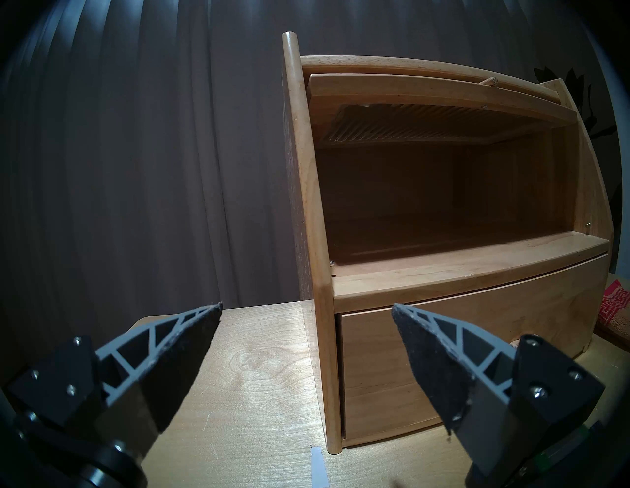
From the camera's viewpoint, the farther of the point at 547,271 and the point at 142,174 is the point at 142,174.
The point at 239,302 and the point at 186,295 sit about 24.2 centimetres from each other.
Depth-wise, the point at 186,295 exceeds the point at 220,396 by 76.0 centimetres.
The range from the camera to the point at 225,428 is 23.4 centimetres.
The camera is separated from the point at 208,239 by 100.9 centimetres.
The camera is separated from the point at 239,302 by 107.1 centimetres.
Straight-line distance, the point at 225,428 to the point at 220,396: 5.3 centimetres.
